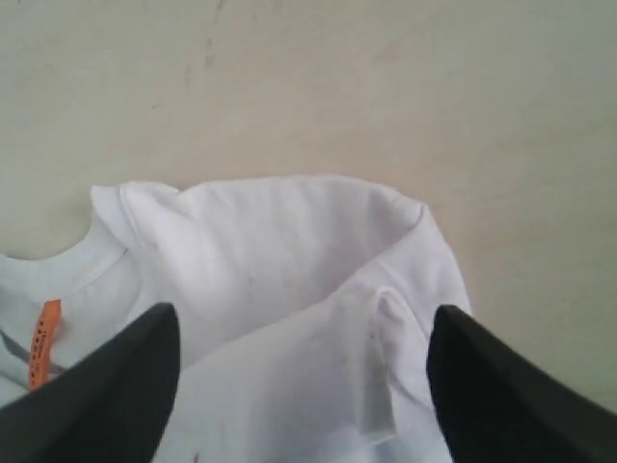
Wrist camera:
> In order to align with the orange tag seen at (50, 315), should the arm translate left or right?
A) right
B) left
B
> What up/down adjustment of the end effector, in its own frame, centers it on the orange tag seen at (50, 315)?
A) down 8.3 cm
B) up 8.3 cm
A
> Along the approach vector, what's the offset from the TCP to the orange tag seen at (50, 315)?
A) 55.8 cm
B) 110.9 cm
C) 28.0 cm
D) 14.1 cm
D
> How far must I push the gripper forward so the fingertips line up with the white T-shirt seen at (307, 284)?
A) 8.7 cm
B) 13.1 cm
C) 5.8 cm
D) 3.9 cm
C
